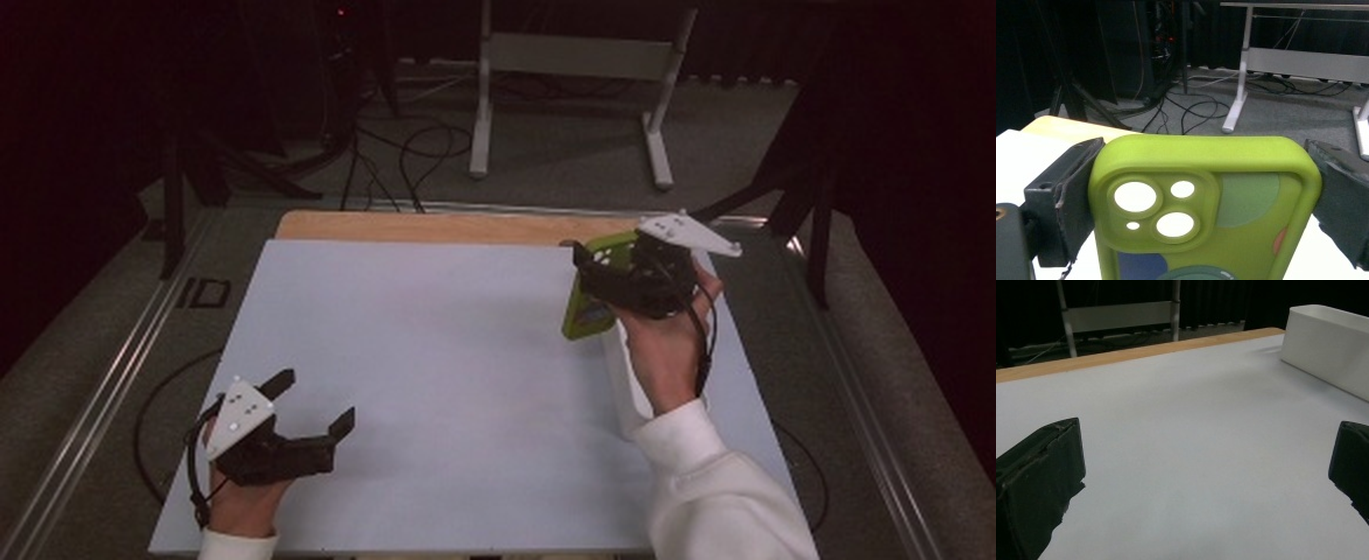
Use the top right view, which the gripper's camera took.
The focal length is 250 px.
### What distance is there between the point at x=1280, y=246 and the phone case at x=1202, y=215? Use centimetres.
From the point at x=1280, y=246 to the phone case at x=1202, y=215 it is 3 cm.

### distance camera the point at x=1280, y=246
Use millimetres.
The point at x=1280, y=246 appears at a camera distance of 90 mm.

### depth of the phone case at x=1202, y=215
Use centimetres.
The depth of the phone case at x=1202, y=215 is 8 cm.

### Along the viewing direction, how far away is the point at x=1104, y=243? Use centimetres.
In camera coordinates, the point at x=1104, y=243 has a depth of 8 cm.

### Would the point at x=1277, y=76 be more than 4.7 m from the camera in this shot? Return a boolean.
false

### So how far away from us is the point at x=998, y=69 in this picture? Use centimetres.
The point at x=998, y=69 has a depth from the camera of 118 cm.

